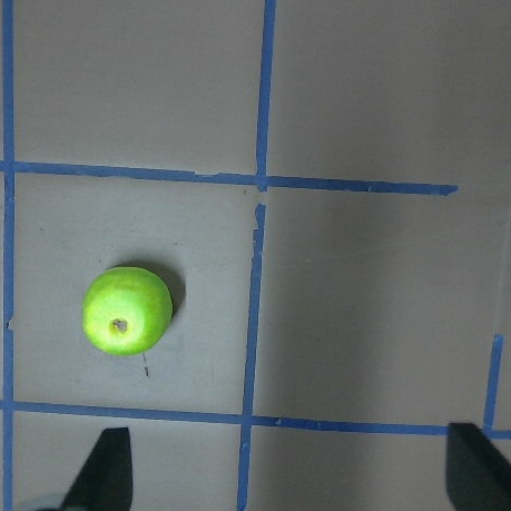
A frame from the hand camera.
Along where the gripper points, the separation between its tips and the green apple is 0.276 metres.
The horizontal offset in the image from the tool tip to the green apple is 0.115 metres to the left.
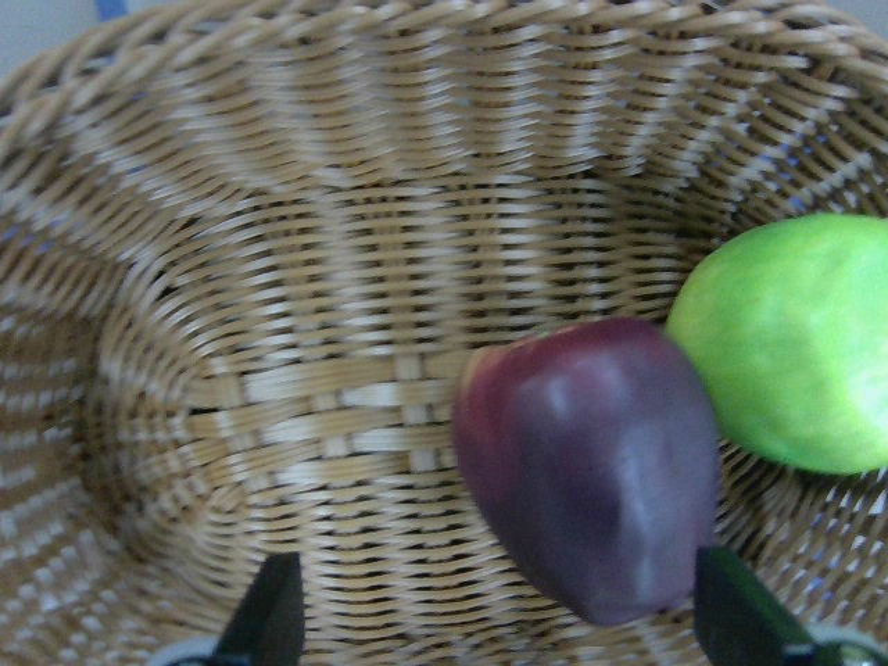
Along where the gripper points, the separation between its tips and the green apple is 0.032 metres.
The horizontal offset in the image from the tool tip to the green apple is 0.083 metres to the right.
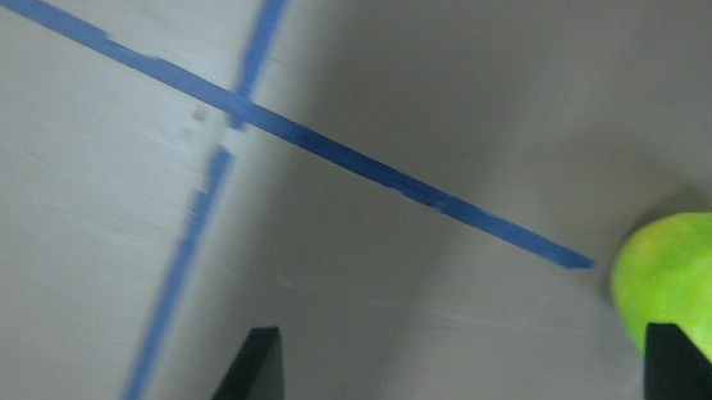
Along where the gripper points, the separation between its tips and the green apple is 0.086 metres.
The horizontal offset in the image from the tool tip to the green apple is 0.106 metres to the right.
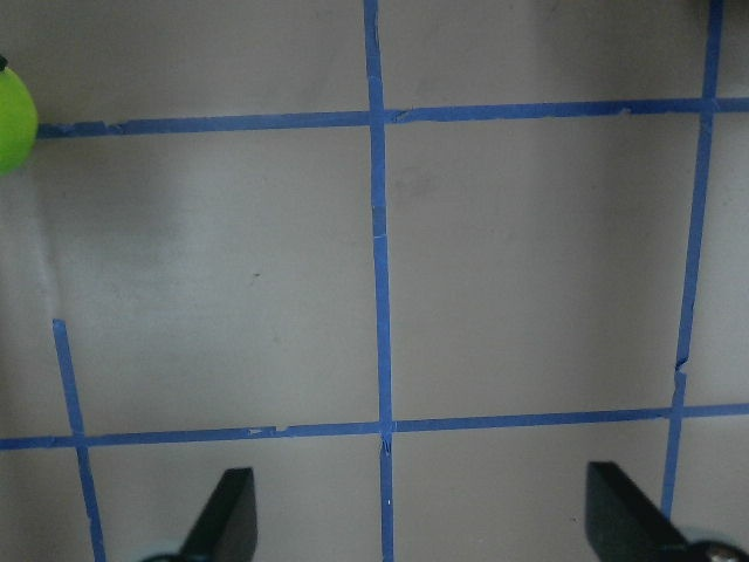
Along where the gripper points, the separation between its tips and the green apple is 0.192 metres.
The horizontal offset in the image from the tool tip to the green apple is 0.235 metres to the left.
